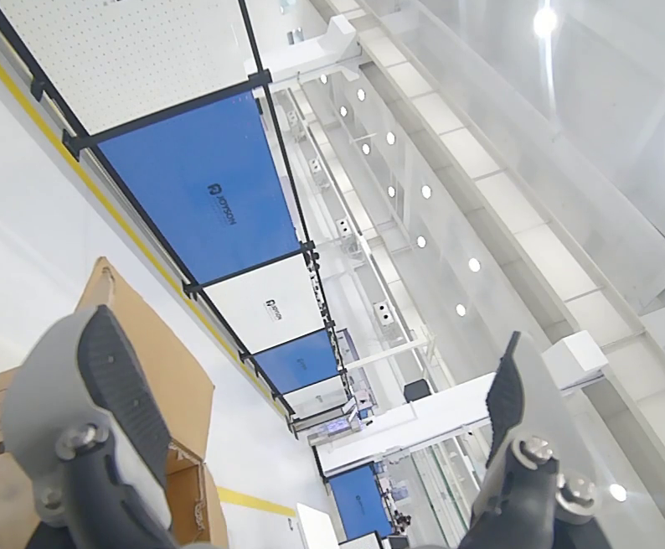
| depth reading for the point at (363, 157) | 8.97 m. |
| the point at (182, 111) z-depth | 2.26 m. |
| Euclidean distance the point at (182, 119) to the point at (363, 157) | 7.05 m. |
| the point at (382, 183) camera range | 8.75 m. |
